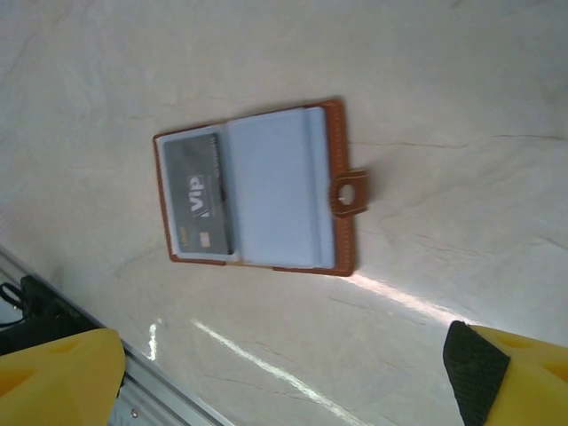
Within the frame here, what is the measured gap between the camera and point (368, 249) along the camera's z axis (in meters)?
0.206

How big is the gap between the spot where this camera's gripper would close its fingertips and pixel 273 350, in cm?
18.0

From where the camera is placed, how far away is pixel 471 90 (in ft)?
0.538

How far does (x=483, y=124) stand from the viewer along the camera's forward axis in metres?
0.164

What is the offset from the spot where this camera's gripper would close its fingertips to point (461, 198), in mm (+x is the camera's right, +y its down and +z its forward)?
(91, -43, 82)

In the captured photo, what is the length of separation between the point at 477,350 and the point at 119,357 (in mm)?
89

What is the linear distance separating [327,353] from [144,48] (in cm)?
26.4

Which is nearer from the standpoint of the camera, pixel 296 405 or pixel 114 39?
pixel 296 405

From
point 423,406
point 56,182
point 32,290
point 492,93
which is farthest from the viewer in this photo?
point 32,290

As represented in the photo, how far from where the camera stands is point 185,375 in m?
0.322

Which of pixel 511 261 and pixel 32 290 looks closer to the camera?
pixel 511 261

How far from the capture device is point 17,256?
46.3 cm

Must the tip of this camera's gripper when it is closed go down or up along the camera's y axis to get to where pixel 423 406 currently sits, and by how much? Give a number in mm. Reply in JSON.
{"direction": "down", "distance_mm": 80}

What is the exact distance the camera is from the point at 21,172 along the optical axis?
0.412 meters

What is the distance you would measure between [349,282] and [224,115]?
0.140 m

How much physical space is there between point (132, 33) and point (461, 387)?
0.309 meters

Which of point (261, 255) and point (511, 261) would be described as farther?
point (261, 255)

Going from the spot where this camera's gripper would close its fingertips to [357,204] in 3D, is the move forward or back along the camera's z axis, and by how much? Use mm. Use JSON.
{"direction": "forward", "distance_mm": 104}

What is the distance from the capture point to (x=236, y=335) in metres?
0.277

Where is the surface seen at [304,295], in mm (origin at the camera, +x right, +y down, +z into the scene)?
(17, 55, 236)

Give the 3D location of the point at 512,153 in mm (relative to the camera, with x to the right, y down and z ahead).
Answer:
(108, -28, 161)

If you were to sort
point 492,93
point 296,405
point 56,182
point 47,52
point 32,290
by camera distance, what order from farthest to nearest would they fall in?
1. point 32,290
2. point 56,182
3. point 47,52
4. point 296,405
5. point 492,93

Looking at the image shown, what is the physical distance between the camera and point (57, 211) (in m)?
0.386

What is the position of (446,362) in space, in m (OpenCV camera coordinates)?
(0.045, 0.040, 0.093)

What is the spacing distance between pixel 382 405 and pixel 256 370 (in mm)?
99

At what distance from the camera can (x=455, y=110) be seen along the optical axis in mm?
169

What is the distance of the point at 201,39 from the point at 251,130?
0.079 meters
